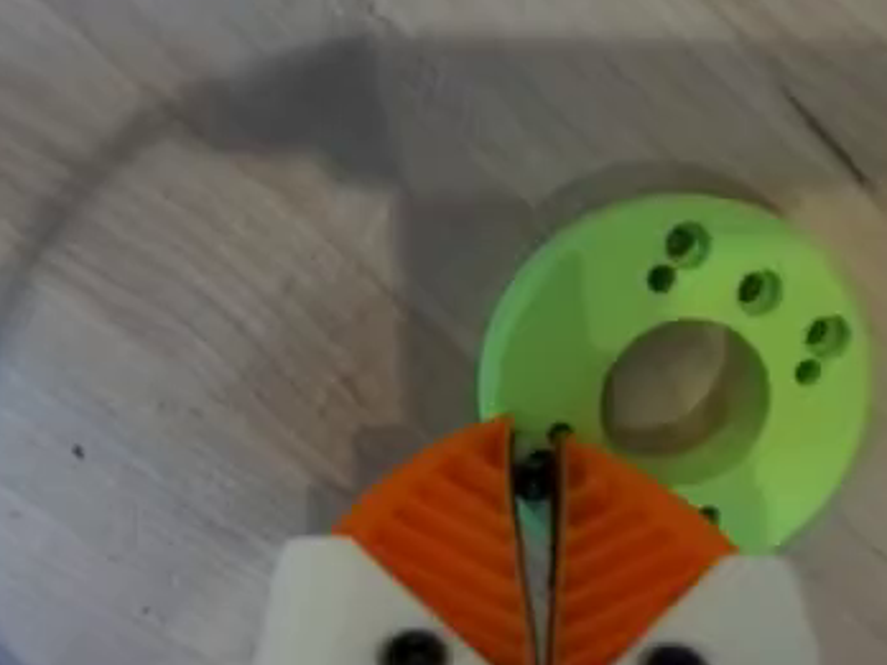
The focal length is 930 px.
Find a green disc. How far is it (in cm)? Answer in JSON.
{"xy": [663, 258], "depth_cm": 19.4}
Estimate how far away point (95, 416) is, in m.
0.21
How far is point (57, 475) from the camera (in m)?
0.21
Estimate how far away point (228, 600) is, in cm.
22.2
